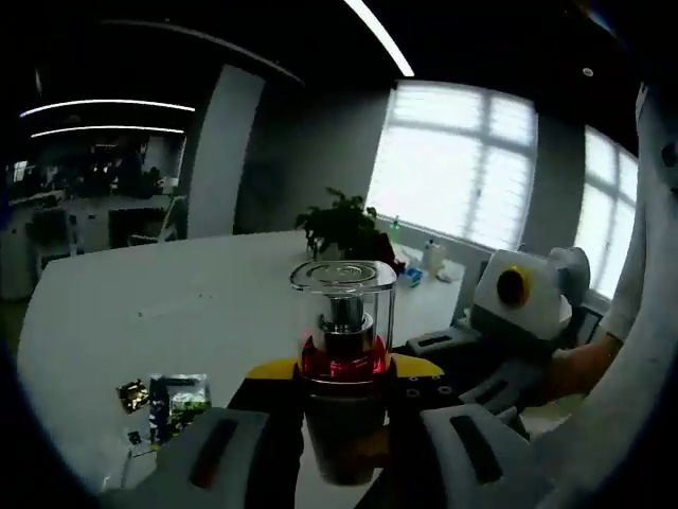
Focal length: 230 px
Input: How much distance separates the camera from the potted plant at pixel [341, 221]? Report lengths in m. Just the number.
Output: 0.970
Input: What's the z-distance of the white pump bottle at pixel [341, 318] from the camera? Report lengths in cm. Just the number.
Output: 8.0
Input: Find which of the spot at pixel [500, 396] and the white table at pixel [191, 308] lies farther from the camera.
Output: white table at pixel [191, 308]
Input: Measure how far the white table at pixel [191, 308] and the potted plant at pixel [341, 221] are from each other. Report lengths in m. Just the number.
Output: 0.688
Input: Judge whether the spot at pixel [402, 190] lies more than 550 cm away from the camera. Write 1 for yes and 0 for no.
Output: 0
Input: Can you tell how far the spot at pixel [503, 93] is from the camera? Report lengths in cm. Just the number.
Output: 153.9
